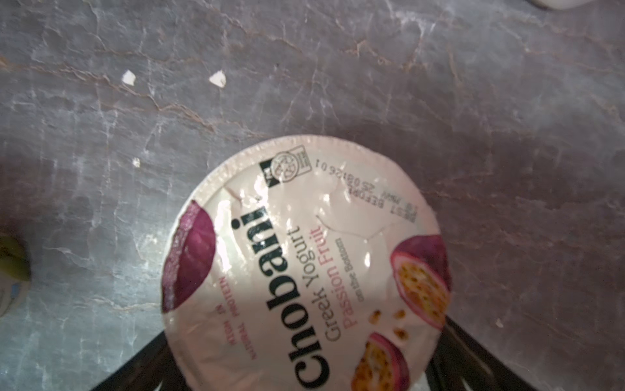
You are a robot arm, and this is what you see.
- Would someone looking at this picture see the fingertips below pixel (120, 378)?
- No.
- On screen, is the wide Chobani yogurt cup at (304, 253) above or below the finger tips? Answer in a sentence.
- The wide Chobani yogurt cup at (304, 253) appears above the finger tips in the frame.
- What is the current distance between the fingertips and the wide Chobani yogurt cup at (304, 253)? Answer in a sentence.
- The gap from the gripper tips to the wide Chobani yogurt cup at (304, 253) is around 0.042 meters.
